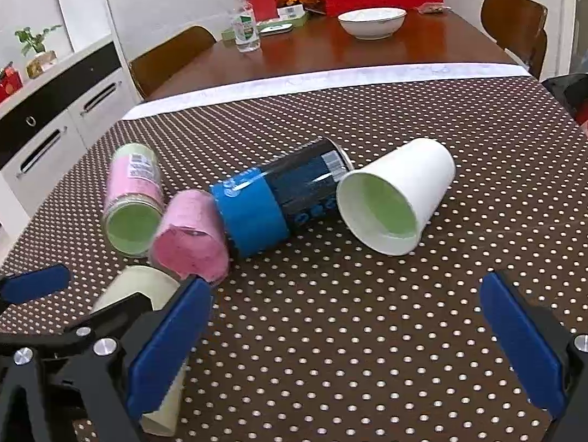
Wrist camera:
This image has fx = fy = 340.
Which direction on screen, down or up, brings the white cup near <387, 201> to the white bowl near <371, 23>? up
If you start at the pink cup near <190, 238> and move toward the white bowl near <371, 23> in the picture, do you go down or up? up
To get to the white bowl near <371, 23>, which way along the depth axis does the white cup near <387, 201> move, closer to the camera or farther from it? farther
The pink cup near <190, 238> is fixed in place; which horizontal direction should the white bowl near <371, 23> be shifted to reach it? left
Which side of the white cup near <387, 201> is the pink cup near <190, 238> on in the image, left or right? left
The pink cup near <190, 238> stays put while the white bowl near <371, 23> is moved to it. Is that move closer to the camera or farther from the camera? closer
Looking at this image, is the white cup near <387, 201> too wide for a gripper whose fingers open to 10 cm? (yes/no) no
